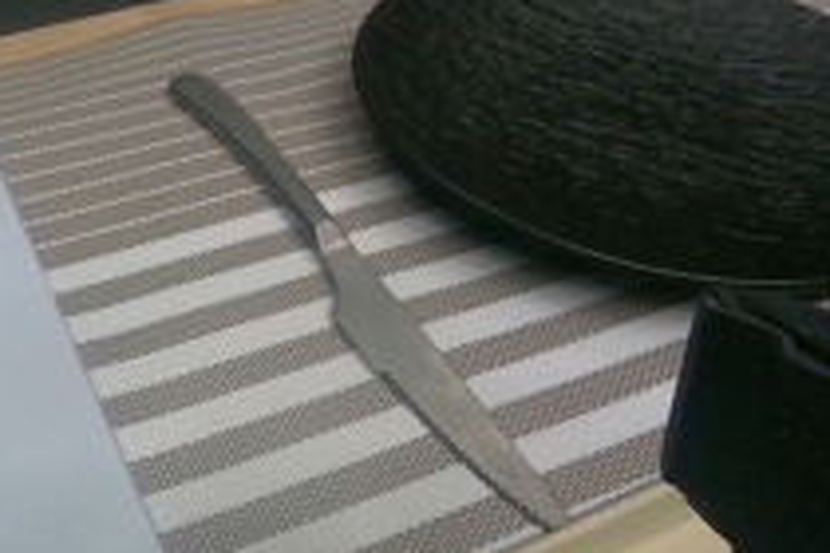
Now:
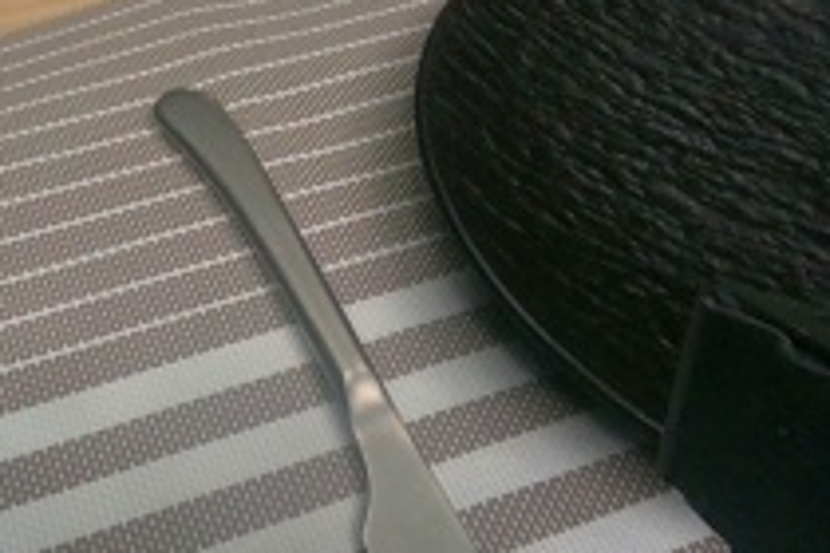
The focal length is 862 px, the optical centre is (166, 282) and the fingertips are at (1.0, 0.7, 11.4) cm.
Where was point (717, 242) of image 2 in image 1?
[564, 147]
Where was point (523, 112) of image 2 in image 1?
[428, 74]
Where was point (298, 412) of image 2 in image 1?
[285, 254]
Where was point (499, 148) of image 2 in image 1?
[413, 93]
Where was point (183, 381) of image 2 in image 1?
[204, 239]
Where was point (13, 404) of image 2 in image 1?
[84, 256]
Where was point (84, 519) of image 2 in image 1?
[141, 316]
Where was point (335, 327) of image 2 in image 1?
[308, 202]
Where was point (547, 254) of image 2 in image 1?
[450, 152]
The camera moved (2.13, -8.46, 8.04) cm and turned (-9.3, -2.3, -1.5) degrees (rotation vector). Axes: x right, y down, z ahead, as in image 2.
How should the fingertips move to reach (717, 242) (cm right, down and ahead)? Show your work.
In image 1: (564, 147)
Lens distortion: small
With the camera's turn undone = (564, 147) rotated by (9.3, 2.3, 1.5) degrees = (629, 6)
Disparity in y = 6 - 242 = -236 px
Pixels from centre = 6 - 282 = -276 px
Depth = (focal length * move down - pixels from centre * move ahead) / disparity = (862 * (-8.46) - (-276) * 8.04) / (-236) = (-7292.52 - (-2219.04)) / (-236) = -5073.48 / (-236) = 21.5 cm
Right of the camera: about 13.9 cm
Down from the camera: about -1.0 cm
Offset = (right, down, depth) - fingertips = (13.9, -1.0, 21.5) - (1.0, 0.7, 11.4) = (12.9, -1.7, 10.1) cm
Between the fingers? no
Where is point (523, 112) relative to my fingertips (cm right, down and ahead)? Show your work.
In image 1: (428, 74)
Lens distortion: small
With the camera's turn undone = (428, 74) rotated by (9.3, 2.3, 1.5) degrees = (490, -78)
Disparity in y = -78 - 112 = -190 px
Pixels from centre = -78 - 282 = -360 px
Depth = (focal length * move down - pixels from centre * move ahead) / disparity = (862 * (-8.46) - (-360) * 8.04) / (-190) = (-7292.52 - (-2894.4)) / (-190) = -4398.12 / (-190) = 23.1 cm
Right of the camera = (x - centre x) * depth / focal length = (523 - 166) * 23.1 / 862 = 9.6 cm
Down from the camera = (y - centre y) * depth / focal length = (112 - 282) * 23.1 / 862 = -4.6 cm
Offset = (right, down, depth) - fingertips = (9.6, -4.6, 23.1) - (1.0, 0.7, 11.4) = (8.6, -5.3, 11.7) cm
Between the fingers? no
